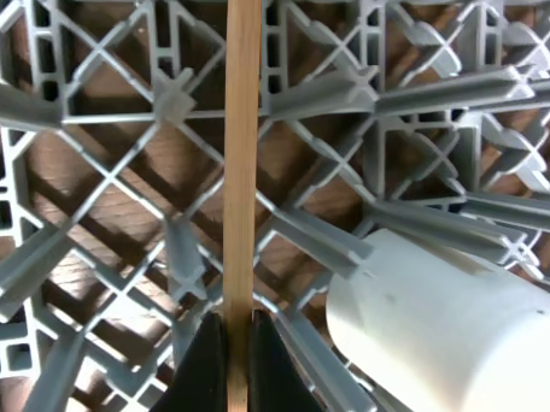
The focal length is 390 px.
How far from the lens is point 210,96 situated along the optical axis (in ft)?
0.600

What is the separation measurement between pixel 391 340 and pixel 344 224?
0.077m

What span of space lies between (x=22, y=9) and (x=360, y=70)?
15.0cm

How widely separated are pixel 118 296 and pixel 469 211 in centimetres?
18.4

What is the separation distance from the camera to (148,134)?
0.559ft

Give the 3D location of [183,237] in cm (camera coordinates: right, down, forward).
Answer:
(-3.4, 1.2, 14.1)

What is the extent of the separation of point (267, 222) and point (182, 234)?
2.45 inches

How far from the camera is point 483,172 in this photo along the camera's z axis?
9.11 inches

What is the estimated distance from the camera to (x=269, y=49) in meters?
0.183

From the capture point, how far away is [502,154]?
229mm

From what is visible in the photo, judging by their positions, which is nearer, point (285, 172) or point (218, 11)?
point (218, 11)

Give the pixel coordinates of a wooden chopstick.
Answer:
[243, 131]

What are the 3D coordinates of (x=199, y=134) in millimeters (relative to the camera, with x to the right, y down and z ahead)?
(-36, -34, 184)

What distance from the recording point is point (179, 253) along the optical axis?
0.128 m

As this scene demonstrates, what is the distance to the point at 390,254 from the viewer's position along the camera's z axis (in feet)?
0.577

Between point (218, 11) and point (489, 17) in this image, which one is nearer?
point (218, 11)

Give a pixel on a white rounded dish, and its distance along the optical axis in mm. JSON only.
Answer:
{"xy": [450, 331], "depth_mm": 135}

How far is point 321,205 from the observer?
214 millimetres

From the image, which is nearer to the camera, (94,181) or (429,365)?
(429,365)
